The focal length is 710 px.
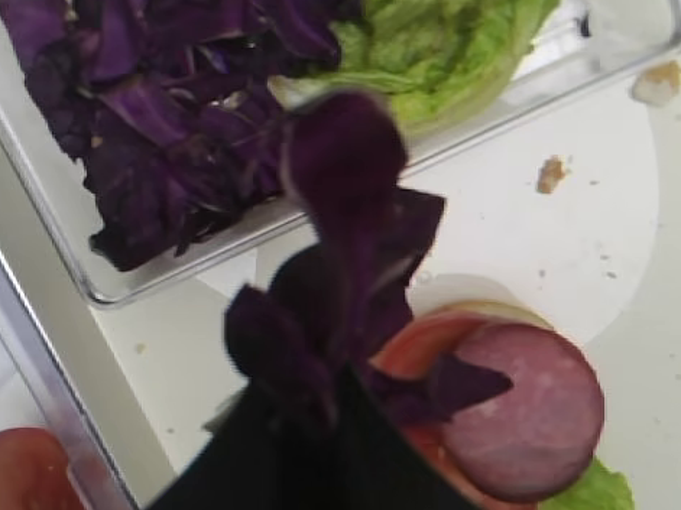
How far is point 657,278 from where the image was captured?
268mm

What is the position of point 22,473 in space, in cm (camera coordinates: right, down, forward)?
(-10.6, 7.3, 23.3)

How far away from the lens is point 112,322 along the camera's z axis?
25.9 centimetres

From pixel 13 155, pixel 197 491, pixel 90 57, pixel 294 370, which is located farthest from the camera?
pixel 13 155

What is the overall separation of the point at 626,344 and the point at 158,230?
17.7 cm

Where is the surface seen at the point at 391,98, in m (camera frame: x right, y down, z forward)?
(0.016, -0.050, 0.228)

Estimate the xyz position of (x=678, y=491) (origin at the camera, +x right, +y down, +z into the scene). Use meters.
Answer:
(0.131, 0.092, 0.287)

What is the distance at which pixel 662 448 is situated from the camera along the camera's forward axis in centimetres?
28.2

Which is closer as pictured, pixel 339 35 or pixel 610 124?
pixel 339 35

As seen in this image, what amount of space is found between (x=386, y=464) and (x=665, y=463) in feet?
0.786

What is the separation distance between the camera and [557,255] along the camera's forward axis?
26.4cm

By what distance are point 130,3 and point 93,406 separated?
0.139 meters

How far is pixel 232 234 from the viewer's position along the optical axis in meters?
0.220

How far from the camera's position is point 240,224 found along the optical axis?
0.225m

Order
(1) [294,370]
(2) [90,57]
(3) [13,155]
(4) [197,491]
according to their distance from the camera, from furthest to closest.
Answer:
(3) [13,155] → (2) [90,57] → (1) [294,370] → (4) [197,491]

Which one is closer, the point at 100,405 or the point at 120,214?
the point at 120,214

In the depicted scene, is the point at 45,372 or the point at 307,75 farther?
the point at 45,372

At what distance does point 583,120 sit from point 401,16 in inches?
3.12

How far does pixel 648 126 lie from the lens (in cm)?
25.6

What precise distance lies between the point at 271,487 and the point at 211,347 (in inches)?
7.40

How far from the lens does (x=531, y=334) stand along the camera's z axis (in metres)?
0.231

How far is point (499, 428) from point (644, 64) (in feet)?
0.386

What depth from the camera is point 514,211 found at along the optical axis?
259mm
